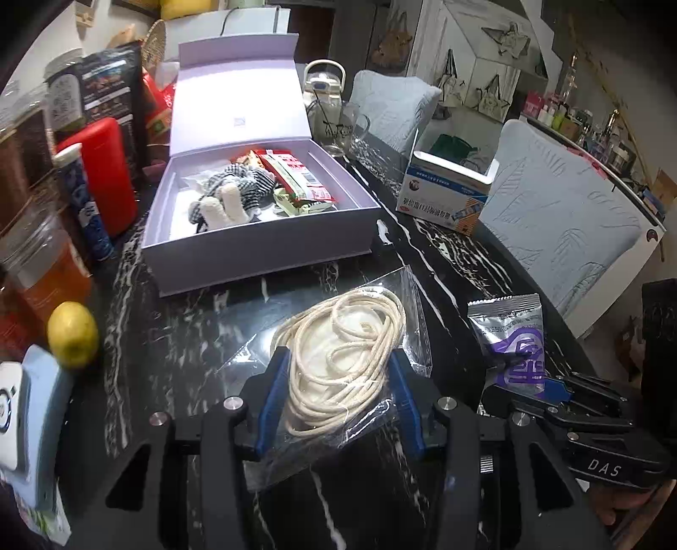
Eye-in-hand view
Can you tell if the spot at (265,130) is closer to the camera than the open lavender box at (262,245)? Nope.
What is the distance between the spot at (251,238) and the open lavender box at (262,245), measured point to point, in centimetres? 1.3 centimetres.
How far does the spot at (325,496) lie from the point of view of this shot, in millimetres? 123 millimetres.
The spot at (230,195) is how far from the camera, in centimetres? 22.2 centimetres.
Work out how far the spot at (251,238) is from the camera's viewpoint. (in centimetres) 20.6 centimetres.
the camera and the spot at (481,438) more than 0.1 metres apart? Nope.
